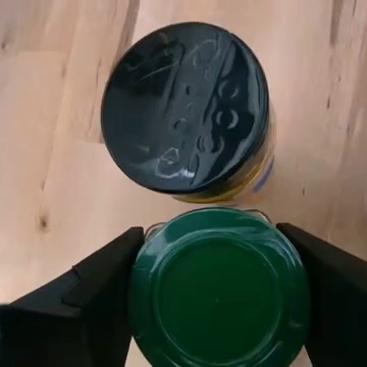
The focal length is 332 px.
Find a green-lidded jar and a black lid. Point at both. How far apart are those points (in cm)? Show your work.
Green-lidded jar: at (219, 289), depth ≈ 7.9 cm
Black lid: at (187, 106), depth ≈ 8.3 cm
Offset across the image ≈ 4.5 cm
Depth offset = 8.3 − 7.9 = 0.4 cm
Distance = √(offset across the image² + depth offset²) = √(4.5² + 0.4²) = 4.5 cm
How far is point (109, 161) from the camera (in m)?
0.212
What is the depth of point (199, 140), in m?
0.081
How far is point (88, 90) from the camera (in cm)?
22.0
